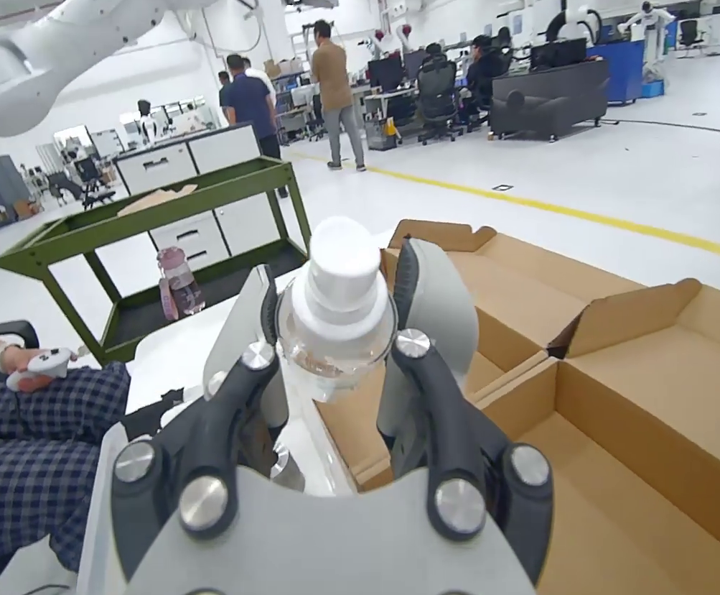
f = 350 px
Operator: How far apart are the spot at 75,147 and the spot at 658,298 in real space, point to point in m?
Robot: ~7.14 m
Operator: Estimate how far from the lens the spot at 4,179 is. [m]
Robot: Depth: 4.36 m.
Operator: I'd like the distance from the camera to the spot at 75,147. [m]
Robot: Around 4.98 m.
Operator: How far is the spot at 627,543 from me, looking through this camera in m?
Robot: I'd say 0.25 m.
Operator: Depth reading at the spot at 677,508 in m?
Robot: I'd say 0.26 m.
Operator: How far is the spot at 627,543 from the spot at 283,49 in m?
Robot: About 6.93 m, straight-line.
Operator: how far away is the spot at 658,298 from the camera in this shot
[m]
Robot: Its depth is about 0.37 m.
